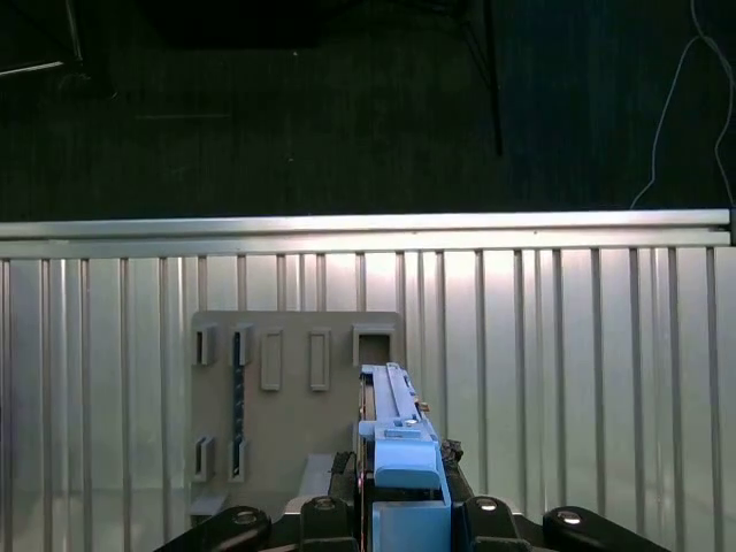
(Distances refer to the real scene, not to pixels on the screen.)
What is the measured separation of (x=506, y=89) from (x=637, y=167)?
0.442 m

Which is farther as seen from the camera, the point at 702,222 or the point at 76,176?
the point at 76,176

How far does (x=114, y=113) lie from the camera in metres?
1.263

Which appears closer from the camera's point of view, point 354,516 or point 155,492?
point 354,516

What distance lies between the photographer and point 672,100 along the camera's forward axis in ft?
4.313

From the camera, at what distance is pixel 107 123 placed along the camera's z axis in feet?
4.140

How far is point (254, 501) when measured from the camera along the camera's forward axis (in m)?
0.446

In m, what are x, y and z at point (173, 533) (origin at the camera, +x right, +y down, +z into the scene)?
(-0.193, 0.250, 0.450)

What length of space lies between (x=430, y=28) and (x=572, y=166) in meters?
0.561

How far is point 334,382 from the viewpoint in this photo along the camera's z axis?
0.445m

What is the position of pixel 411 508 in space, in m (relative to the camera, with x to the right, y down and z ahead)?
(0.012, 0.060, 0.120)

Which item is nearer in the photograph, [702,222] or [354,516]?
[354,516]

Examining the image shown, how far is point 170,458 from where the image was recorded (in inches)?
17.72

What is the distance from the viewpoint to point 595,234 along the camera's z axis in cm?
46.0

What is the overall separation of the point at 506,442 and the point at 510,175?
984 millimetres

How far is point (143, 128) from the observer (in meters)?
1.264

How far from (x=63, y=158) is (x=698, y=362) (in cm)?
149.0
